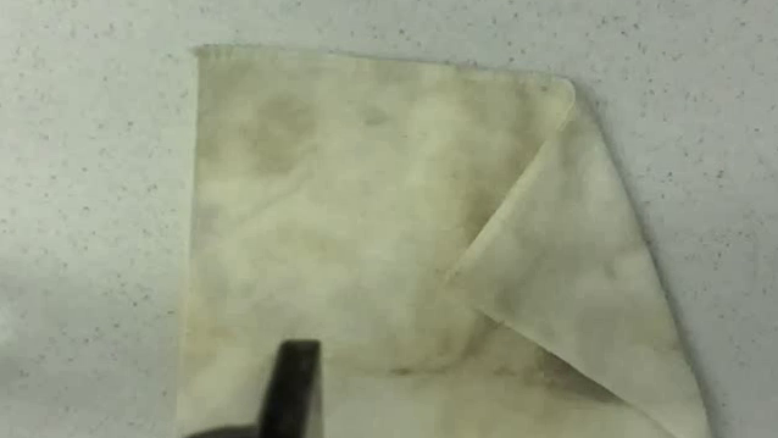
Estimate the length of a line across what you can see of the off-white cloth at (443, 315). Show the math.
Physical size ≈ 24.0 cm
Opposite edges: (187, 300), (676, 329)
Apparent size = √((676 − 187)² + (329 − 300)²) = 490 px
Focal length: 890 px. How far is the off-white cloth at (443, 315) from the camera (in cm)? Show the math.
Depth = focal length × physical size ÷ apparent size = 890 × 24.0 ÷ 490 = 43.6 cm
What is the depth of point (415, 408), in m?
0.450
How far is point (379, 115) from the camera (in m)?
0.409
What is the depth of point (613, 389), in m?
0.451
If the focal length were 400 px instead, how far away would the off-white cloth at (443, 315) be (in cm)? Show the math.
Depth = focal length × physical size ÷ apparent size = 400 × 24.0 ÷ 490 = 19.6 cm
